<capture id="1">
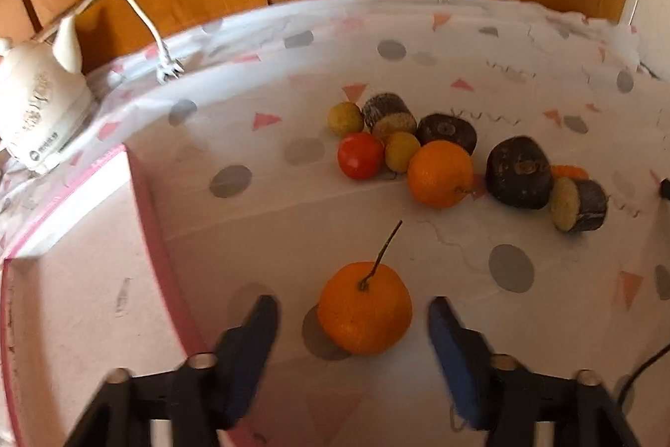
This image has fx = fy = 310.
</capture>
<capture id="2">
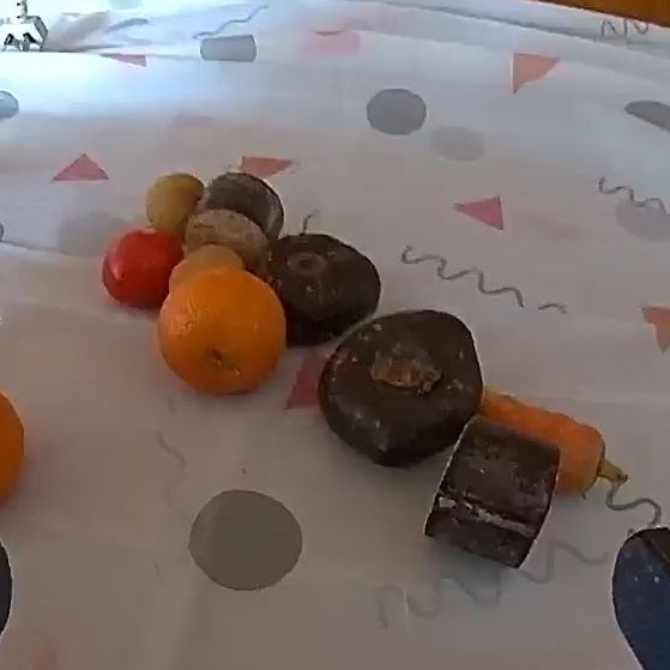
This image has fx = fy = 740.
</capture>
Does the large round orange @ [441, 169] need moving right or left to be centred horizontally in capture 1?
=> left
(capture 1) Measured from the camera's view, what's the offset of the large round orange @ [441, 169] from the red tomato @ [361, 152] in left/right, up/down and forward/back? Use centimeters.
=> right: 4.3 centimeters, then down: 1.3 centimeters, then back: 2.4 centimeters
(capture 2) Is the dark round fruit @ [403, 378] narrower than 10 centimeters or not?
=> yes
